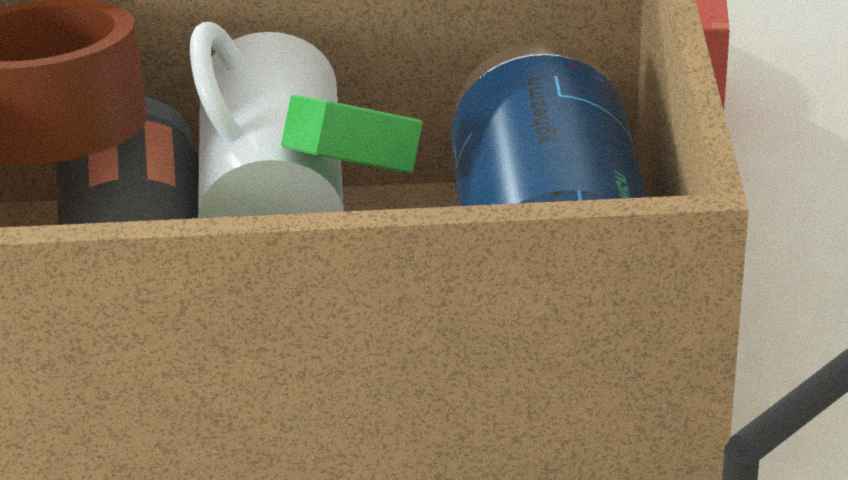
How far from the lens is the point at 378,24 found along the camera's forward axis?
132.9 cm

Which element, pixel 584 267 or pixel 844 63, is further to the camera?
pixel 844 63

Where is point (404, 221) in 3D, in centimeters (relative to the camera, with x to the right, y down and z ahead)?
(-0.8, -0.8, 109.7)

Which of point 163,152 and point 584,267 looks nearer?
point 584,267

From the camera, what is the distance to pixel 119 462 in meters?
1.168

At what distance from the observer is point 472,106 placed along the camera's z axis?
4.136 feet

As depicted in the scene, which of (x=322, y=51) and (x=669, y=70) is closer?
(x=669, y=70)

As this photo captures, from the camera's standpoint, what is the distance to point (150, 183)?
4.116 feet

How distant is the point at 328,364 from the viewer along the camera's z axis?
1139 millimetres

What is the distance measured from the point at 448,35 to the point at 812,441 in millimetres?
280

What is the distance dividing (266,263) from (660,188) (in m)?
0.266

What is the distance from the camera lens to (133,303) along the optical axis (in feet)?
3.647

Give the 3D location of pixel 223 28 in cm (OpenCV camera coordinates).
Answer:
(-10.1, -10.7, 132.5)

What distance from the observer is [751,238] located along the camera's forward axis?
135.9cm

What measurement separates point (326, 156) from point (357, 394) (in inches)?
4.53

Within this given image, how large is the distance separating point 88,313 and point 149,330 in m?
0.027

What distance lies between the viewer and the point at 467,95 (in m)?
1.272
